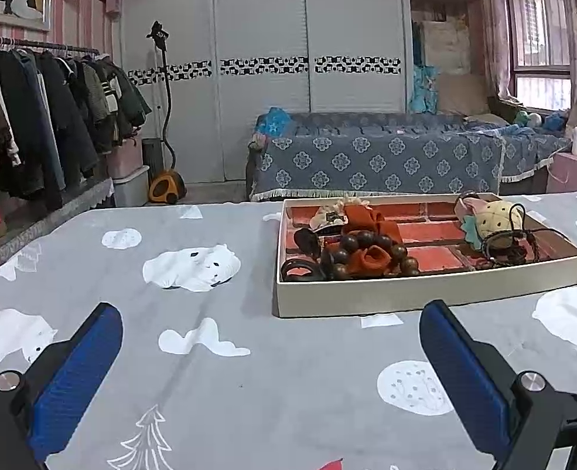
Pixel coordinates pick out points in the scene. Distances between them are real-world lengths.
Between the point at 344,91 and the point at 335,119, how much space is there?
400mm

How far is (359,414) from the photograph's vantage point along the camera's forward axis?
204mm

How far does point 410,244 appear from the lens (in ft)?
1.41

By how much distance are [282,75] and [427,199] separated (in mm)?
3228

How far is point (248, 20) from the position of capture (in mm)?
3113

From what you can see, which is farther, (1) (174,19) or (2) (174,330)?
(1) (174,19)

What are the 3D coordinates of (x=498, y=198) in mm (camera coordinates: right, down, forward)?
(324, -50, 490)

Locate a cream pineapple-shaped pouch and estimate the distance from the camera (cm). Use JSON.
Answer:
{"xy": [495, 217], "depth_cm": 37.0}

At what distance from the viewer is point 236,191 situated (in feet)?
11.06

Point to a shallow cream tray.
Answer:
(421, 297)

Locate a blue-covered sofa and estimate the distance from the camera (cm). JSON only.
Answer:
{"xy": [386, 159], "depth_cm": 165.3}

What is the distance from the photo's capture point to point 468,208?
1.449 feet

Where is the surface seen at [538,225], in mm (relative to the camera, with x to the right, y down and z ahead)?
(319, -5, 383)

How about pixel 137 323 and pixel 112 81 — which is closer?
pixel 137 323

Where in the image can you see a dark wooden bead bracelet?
[364,242]

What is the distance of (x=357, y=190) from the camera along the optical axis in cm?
169.0

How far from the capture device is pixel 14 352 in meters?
0.23

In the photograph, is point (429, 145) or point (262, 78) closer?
point (429, 145)

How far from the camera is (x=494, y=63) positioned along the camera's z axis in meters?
2.96

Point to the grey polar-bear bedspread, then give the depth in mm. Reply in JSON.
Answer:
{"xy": [210, 406], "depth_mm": 212}

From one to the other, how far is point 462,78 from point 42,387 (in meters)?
4.20

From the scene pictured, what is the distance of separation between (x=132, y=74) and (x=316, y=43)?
6.312 feet
